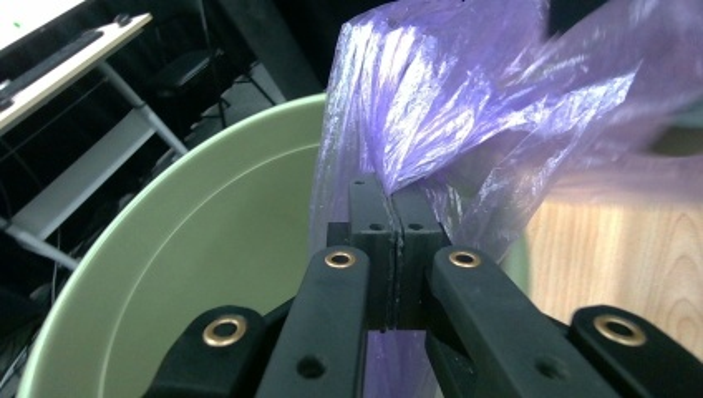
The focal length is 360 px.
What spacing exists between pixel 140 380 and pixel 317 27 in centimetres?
135.9

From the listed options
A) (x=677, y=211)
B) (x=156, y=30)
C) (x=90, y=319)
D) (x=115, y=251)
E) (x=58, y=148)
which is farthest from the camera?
(x=156, y=30)

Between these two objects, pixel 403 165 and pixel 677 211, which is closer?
pixel 403 165

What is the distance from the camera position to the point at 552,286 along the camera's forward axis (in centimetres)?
28.9

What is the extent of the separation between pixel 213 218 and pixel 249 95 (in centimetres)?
218.5

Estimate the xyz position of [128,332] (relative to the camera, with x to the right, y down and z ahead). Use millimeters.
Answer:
(-122, 73, 195)

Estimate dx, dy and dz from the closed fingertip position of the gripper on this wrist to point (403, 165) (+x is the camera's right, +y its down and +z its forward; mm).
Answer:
(8, -19, 10)

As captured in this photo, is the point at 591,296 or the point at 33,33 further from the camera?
the point at 33,33

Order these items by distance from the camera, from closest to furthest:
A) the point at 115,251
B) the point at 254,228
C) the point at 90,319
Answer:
the point at 90,319 < the point at 115,251 < the point at 254,228

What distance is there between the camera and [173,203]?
226mm

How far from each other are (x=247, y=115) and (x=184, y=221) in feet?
6.542

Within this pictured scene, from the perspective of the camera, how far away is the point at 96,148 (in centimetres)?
168.5

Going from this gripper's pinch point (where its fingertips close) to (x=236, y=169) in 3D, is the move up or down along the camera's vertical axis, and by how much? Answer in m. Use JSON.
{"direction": "up", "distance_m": 0.027}

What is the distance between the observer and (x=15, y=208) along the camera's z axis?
150.3 centimetres

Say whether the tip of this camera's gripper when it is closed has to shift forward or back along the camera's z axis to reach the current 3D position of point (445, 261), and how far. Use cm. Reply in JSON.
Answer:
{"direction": "back", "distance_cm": 3.9}

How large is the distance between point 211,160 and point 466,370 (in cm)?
20.7

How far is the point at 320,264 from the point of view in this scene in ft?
0.235

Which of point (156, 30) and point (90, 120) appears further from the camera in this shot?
point (156, 30)

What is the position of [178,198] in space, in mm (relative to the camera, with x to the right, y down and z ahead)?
(-110, -1, 227)

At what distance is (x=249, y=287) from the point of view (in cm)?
26.0

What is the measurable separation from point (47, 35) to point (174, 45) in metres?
0.569

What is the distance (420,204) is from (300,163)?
15.8cm

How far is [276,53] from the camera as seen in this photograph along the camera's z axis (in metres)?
1.385

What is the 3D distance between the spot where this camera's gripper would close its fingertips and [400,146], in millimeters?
32

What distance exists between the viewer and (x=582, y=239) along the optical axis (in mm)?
305

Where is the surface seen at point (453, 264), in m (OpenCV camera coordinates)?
(0.021, 0.013, 0.073)

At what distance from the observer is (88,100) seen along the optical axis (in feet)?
5.649
